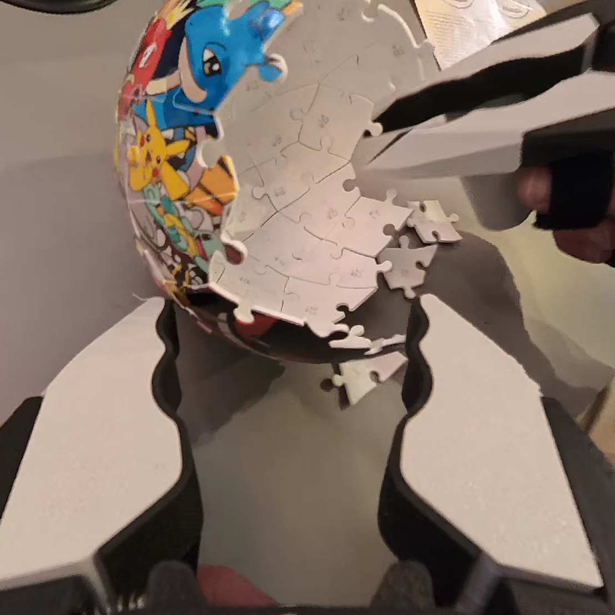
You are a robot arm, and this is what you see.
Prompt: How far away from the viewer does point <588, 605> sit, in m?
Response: 0.055

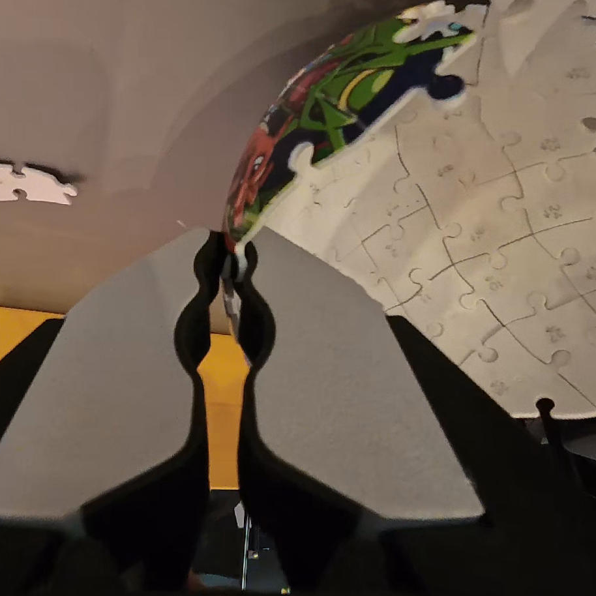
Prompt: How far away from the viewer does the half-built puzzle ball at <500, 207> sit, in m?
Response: 0.194

